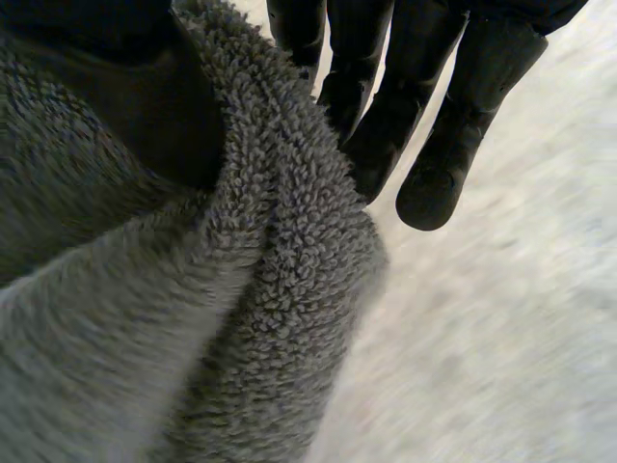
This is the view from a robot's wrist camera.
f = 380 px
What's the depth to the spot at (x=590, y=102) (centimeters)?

about 53.8cm

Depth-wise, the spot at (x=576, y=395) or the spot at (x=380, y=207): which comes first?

the spot at (x=576, y=395)

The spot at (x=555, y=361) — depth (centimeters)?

about 44.9cm

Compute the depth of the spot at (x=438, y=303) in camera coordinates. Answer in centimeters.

about 50.3cm

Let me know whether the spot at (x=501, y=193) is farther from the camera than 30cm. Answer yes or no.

yes

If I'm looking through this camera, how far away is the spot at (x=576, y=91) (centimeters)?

about 54.9cm

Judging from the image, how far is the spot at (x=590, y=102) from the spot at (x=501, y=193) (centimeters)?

about 18.6cm

